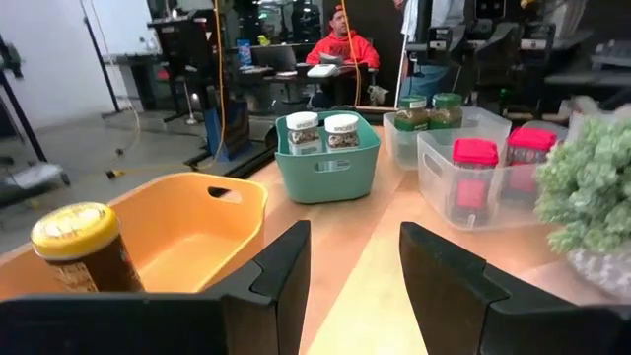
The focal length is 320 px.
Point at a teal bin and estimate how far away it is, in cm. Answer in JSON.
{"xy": [316, 185], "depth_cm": 42.0}
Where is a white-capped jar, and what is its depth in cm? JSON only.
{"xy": [340, 123], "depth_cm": 41.2}
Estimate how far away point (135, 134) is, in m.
3.809
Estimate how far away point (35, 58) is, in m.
3.550
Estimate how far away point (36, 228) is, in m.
0.207
